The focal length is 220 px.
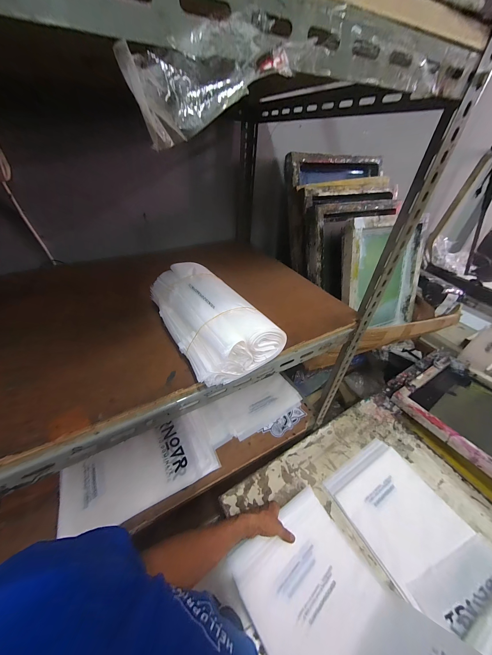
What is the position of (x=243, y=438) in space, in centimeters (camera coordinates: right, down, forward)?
(-0.9, 33.5, 67.5)

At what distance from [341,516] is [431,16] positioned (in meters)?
0.86

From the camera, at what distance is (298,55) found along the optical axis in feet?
0.57

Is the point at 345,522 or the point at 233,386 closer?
the point at 233,386

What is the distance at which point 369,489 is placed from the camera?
24.24 inches

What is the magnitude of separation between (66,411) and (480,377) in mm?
1308

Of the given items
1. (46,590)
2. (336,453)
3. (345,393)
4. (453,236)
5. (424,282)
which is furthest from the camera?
(453,236)

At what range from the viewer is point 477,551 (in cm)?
50.8

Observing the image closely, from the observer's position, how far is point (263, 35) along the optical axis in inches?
6.25

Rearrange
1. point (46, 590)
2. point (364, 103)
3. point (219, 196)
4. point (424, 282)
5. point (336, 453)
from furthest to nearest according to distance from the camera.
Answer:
point (424, 282), point (219, 196), point (336, 453), point (364, 103), point (46, 590)

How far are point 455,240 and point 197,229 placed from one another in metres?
1.87

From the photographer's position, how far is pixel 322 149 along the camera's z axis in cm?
85.1

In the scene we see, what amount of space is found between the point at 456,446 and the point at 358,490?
344 millimetres

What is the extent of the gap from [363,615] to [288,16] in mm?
860

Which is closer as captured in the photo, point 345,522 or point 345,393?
point 345,522

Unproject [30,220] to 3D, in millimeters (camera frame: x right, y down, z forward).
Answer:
(-583, -289, 607)

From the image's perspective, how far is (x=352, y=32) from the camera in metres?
0.19

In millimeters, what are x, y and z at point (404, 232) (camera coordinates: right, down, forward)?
(273, -164, 386)

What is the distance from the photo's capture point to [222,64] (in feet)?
0.50

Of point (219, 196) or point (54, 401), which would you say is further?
point (219, 196)

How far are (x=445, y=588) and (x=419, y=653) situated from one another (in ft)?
0.51

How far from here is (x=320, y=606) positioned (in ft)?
1.50

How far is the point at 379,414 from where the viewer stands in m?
0.80
